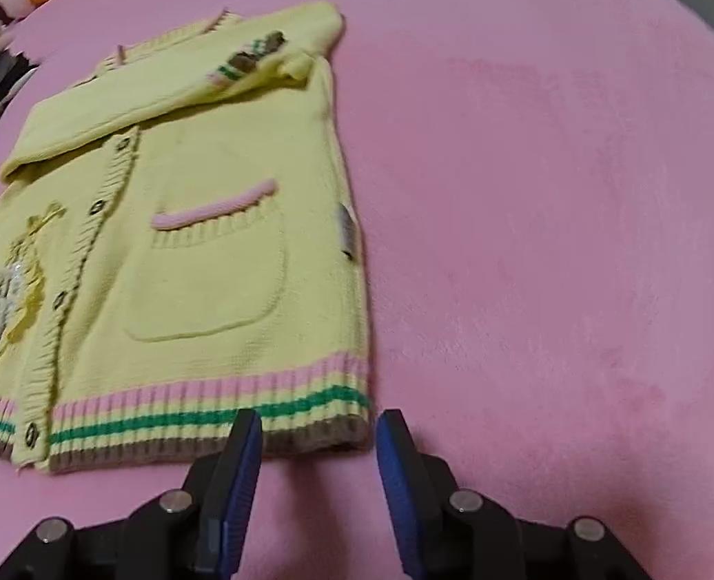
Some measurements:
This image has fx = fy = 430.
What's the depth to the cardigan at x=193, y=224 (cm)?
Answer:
~20.5 centimeters
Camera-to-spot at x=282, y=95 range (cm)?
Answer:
~25.0 centimeters
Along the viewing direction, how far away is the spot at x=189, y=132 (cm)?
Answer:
~25.5 centimeters
